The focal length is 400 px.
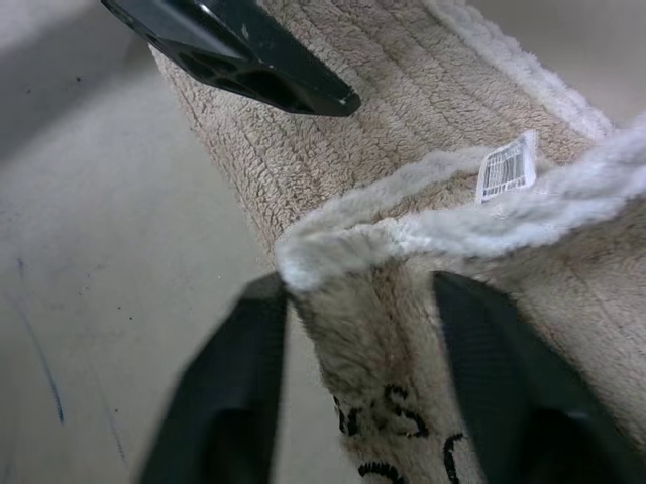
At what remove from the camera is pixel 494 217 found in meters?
0.099

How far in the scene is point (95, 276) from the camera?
162 mm

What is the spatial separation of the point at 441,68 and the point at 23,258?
0.188m

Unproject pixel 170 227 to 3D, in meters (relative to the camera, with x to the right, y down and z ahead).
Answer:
(-0.059, -0.006, 0.160)

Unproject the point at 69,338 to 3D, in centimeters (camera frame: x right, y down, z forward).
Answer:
(-9.8, 3.8, 15.7)

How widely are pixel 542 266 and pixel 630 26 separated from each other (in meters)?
0.107

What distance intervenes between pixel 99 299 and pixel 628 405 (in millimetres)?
171

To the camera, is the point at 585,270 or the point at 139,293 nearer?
the point at 585,270

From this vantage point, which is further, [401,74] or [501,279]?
[401,74]

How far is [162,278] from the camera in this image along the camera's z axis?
15.5cm

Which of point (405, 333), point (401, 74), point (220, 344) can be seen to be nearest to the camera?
point (220, 344)

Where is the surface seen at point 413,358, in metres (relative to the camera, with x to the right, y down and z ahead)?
(0.024, 0.029, 0.099)

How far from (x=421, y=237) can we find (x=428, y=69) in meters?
0.075

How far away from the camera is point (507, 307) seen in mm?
79

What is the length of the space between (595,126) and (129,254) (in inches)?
6.75

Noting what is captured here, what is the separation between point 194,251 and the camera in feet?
0.506

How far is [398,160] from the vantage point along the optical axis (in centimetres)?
12.8

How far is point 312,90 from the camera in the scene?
89mm

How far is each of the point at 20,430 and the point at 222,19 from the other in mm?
165

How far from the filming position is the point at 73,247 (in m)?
0.168

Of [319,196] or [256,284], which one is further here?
[319,196]

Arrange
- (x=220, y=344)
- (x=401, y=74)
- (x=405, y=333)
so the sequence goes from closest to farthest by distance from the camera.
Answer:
(x=220, y=344), (x=405, y=333), (x=401, y=74)

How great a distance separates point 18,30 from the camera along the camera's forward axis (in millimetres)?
218
